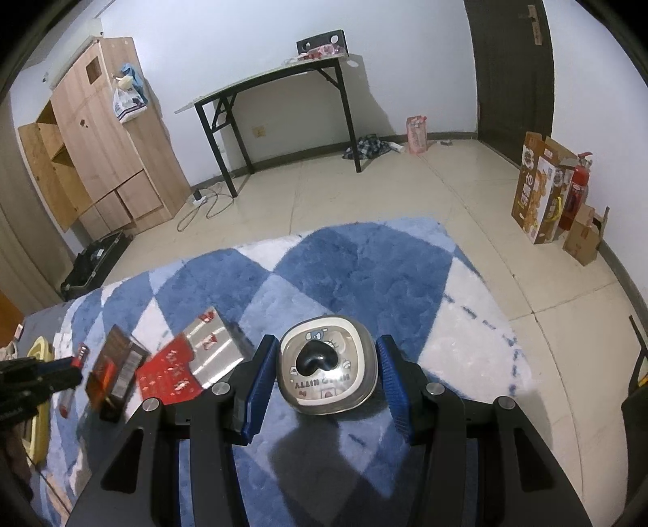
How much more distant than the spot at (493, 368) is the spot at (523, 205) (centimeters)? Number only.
71.0
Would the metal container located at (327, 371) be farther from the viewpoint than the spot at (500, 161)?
Nope
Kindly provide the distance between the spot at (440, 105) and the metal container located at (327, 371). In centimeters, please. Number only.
213.2
